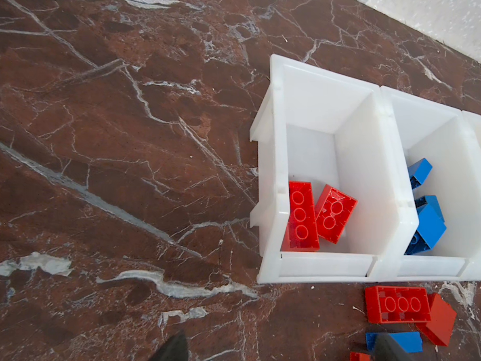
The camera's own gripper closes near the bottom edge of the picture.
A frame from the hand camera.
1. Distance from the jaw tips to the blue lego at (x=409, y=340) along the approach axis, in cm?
10.4 centimeters.
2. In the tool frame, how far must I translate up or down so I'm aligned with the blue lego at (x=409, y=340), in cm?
Down 13.5 centimeters.
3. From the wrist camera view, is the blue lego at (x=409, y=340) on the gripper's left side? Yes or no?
No.
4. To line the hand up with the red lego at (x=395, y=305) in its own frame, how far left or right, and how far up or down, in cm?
Right 11.6 centimeters / down 12.3 centimeters.
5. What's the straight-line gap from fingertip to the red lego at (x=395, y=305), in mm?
215 millimeters.
